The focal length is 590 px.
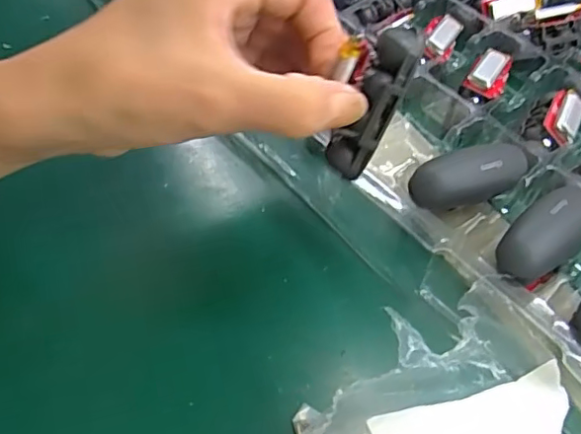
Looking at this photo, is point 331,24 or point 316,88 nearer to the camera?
point 316,88

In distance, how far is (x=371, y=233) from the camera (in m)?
0.296

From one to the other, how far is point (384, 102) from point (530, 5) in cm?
21.1

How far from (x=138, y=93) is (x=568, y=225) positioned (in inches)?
7.25

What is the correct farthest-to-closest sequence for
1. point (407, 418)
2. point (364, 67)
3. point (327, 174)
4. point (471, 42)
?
point (471, 42), point (327, 174), point (364, 67), point (407, 418)

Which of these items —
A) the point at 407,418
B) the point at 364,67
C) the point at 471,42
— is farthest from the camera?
the point at 471,42

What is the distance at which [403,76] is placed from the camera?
217 millimetres

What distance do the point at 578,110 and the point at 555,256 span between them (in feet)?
0.358

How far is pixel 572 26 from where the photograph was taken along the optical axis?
0.365 meters

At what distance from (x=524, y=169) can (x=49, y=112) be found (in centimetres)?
21.2

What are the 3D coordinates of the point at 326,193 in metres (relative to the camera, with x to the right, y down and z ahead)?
(0.018, -0.012, 0.298)

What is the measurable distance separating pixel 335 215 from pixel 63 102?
0.463 ft

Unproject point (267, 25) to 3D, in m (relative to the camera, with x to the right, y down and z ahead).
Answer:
(-0.010, -0.080, 0.243)

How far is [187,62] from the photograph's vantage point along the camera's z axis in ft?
0.647

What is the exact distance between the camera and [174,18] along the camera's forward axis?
7.94 inches

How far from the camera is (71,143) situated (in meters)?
0.217

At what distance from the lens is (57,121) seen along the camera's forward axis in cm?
20.6

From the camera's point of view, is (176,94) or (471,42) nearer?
(176,94)

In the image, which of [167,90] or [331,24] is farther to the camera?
[331,24]

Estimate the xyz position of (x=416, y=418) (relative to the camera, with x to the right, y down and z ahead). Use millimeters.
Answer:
(42, 67, 194)

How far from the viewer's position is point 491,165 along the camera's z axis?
0.887 ft

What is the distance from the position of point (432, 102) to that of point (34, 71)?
22.5 cm

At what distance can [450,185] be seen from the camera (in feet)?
0.885
